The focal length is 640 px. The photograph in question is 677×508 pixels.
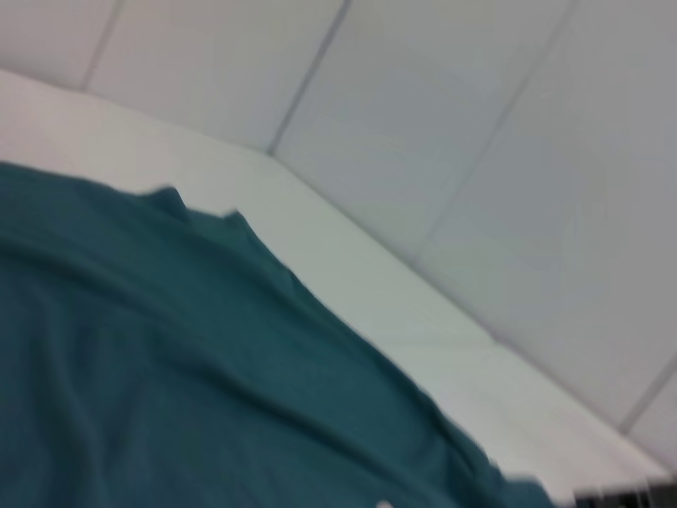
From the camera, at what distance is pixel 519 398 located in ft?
2.391

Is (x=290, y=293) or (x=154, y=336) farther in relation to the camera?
(x=290, y=293)

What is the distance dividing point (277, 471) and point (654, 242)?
60.2cm

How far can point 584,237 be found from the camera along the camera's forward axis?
84.8 cm

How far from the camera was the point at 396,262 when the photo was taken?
1.000 m

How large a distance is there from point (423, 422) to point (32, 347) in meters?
0.307

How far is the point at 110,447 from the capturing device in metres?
0.335

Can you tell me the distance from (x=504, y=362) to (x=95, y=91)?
26.87 inches

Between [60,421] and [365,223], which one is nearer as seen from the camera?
[60,421]

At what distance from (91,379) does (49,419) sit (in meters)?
0.046

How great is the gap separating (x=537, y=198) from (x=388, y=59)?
0.368 m

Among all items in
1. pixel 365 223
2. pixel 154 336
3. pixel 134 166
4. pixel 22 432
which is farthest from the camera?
pixel 365 223

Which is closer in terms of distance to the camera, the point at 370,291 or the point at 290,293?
the point at 290,293

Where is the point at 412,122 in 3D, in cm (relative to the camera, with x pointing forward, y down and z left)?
(104.3, -22.1, -13.0)

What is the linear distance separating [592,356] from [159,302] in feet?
1.907

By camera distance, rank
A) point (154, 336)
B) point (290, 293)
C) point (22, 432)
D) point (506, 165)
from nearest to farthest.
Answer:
point (22, 432)
point (154, 336)
point (290, 293)
point (506, 165)

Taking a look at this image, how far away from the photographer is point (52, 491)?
0.291 meters

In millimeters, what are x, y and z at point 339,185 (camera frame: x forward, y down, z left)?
(1128, -128, -13)

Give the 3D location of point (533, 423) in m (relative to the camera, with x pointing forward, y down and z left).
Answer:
(0.681, 0.174, -0.212)

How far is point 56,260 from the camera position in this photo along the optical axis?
0.457m

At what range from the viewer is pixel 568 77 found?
882 mm

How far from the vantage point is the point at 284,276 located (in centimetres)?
65.7

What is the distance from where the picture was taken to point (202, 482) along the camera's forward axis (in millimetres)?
349
